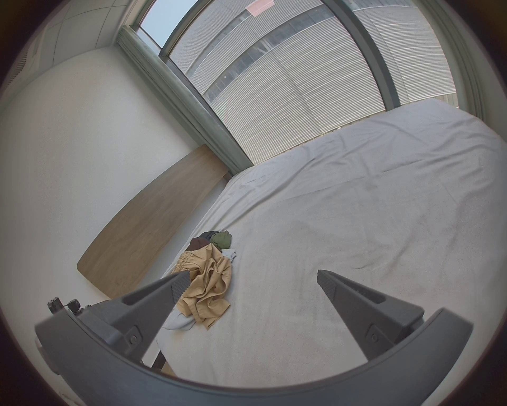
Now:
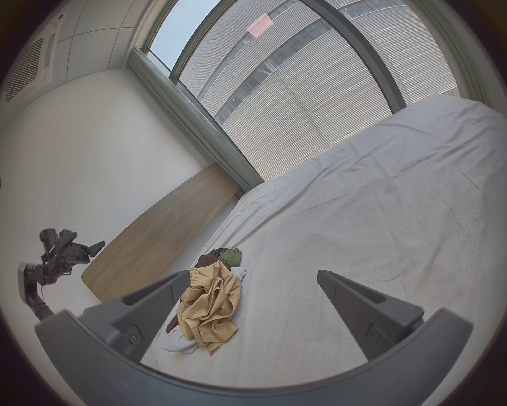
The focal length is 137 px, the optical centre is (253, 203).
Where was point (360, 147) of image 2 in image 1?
[349, 141]
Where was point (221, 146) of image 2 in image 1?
[211, 128]
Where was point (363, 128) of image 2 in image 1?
[355, 120]
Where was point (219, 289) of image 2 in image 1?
[212, 270]
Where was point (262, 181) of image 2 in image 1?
[251, 163]
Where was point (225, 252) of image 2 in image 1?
[215, 235]
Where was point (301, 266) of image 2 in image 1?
[285, 249]
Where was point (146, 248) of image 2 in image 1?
[138, 232]
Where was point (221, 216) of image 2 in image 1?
[210, 199]
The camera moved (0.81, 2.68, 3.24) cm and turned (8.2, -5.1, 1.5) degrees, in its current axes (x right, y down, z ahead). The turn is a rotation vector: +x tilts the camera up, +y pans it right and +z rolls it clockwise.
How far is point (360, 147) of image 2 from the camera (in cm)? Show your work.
Same point in image 1: (349, 141)
Lens distortion: too large to triangulate
Depth by eye ~ 55.8 cm
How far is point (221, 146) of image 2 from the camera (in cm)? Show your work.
Same point in image 1: (211, 128)
Lens distortion: too large to triangulate
Depth by eye ~ 122.3 cm
